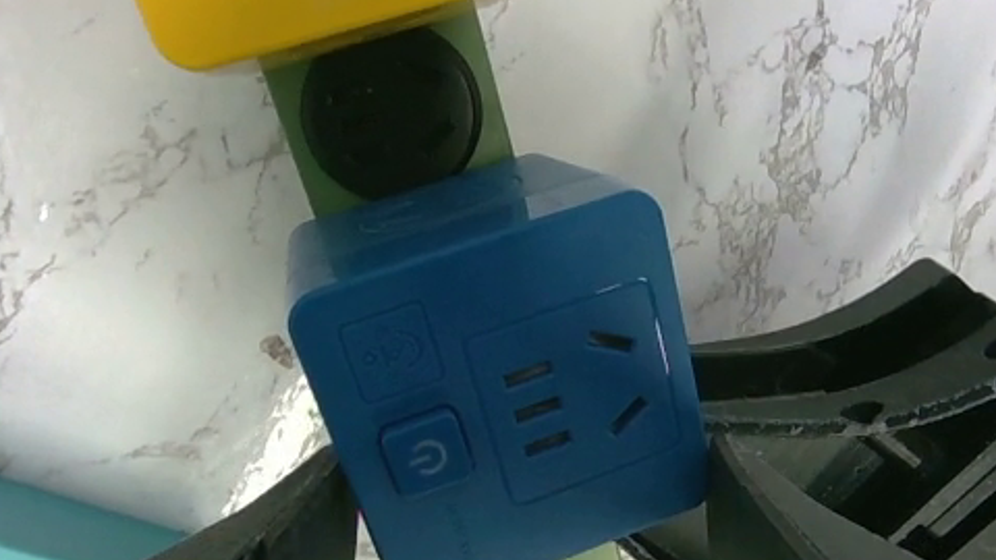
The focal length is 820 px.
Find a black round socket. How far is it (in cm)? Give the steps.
Position in the image: (393, 104)
Edge pixels: (308, 141), (476, 86)
Span in the image = sqrt((476 - 308)^2 + (141 - 86)^2) = 177 px
True span ≈ 3.5 cm
Depth = focal length * true span / span in the image = 820 * 3.5 / 177 = 16.2 cm
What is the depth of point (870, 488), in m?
0.193
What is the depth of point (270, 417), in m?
0.216
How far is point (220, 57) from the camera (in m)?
0.110
